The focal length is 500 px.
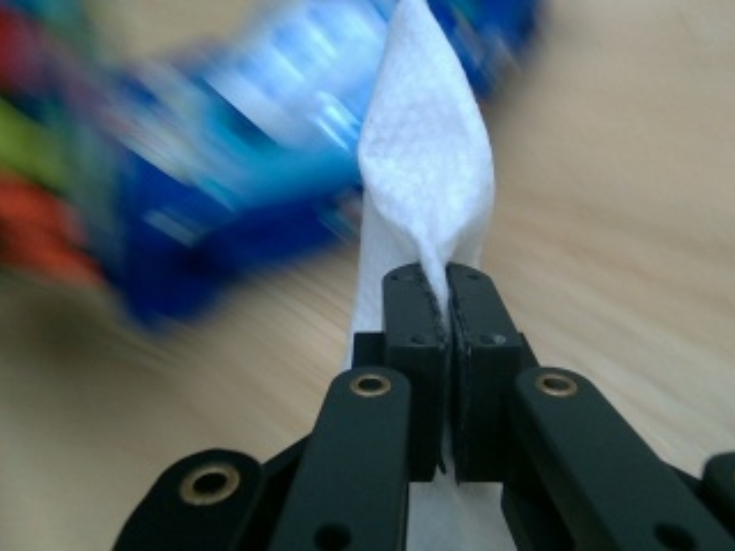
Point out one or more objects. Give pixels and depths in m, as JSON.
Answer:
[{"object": "white wipe", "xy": [428, 161], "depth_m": 0.117}]

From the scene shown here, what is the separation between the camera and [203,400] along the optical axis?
15.7 centimetres

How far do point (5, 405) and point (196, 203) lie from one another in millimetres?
99

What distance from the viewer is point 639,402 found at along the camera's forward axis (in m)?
0.12

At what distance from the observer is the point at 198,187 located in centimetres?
18.9

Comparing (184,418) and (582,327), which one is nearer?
(582,327)

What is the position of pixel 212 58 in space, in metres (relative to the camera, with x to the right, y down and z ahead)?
(-0.066, -0.093, 0.216)

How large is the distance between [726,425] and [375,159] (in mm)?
102

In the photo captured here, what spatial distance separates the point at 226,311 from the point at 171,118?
91 mm

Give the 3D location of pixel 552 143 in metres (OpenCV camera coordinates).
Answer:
(0.065, -0.046, 0.171)

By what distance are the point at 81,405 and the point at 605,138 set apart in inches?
7.81

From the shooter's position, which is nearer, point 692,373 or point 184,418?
point 692,373

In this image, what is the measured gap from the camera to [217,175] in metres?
0.19

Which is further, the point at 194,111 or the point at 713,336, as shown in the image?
the point at 194,111

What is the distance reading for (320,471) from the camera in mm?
53

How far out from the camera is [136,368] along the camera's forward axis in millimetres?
173

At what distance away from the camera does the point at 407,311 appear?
87mm

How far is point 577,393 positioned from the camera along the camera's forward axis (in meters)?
0.07
